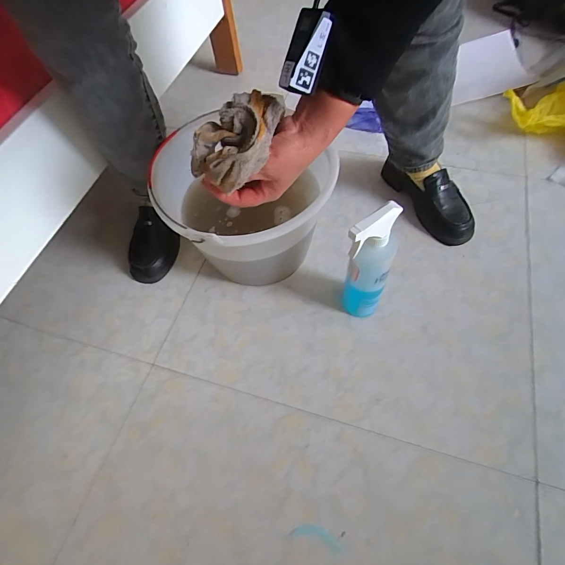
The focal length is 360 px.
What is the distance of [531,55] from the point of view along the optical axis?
3.027ft

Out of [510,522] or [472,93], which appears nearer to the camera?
[510,522]

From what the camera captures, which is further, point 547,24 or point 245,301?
point 547,24

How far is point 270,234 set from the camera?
46.8 cm

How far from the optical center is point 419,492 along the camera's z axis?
0.49 meters

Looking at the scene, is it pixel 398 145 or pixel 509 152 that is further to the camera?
pixel 509 152

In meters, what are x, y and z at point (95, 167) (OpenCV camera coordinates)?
(-0.321, -0.197, 0.613)

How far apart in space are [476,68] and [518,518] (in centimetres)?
110.0

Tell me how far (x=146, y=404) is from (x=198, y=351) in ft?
0.37

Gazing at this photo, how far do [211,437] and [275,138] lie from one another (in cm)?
42.7

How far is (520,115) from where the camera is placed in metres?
0.77

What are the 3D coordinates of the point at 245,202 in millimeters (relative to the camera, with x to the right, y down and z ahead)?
(-43, -93, 416)

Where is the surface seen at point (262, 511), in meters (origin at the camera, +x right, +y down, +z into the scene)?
(-0.027, 0.315, 0.489)

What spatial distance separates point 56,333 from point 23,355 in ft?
0.19

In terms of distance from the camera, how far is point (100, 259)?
73.2 centimetres

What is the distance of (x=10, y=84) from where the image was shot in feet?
1.61

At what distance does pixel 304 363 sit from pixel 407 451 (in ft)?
0.65

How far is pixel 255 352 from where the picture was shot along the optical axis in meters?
0.60

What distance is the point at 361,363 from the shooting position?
0.59 meters

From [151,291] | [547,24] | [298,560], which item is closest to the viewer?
[298,560]

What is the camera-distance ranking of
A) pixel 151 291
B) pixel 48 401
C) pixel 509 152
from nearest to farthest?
pixel 48 401 < pixel 151 291 < pixel 509 152

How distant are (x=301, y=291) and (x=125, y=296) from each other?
0.34 meters

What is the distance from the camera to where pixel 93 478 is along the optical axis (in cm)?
52.4
